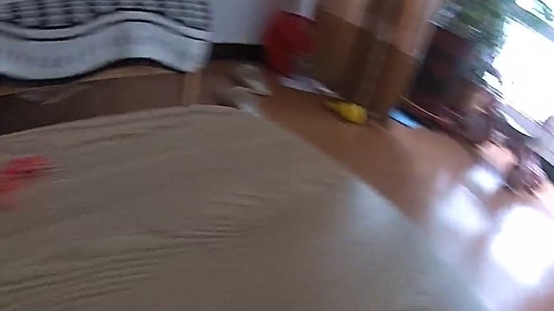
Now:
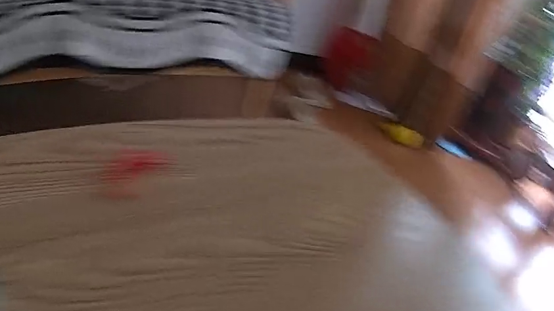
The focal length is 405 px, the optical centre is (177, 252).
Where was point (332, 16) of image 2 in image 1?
[269, 2]
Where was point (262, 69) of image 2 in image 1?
[190, 63]
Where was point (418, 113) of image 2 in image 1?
[366, 88]
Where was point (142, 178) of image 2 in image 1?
[29, 185]
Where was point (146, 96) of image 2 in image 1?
[83, 105]
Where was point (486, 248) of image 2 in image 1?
[451, 214]
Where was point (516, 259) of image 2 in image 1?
[484, 222]
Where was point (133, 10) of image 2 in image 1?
[52, 20]
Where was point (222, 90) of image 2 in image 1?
[160, 89]
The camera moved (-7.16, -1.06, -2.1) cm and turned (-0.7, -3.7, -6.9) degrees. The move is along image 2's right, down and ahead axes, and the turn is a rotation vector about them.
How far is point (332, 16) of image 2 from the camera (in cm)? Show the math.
Same point in image 1: (269, 2)
Lens distortion: too large to triangulate
Estimated depth ≈ 186.8 cm
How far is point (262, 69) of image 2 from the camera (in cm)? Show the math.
Same point in image 1: (190, 63)
Lens distortion: too large to triangulate
Estimated depth ≈ 107.0 cm
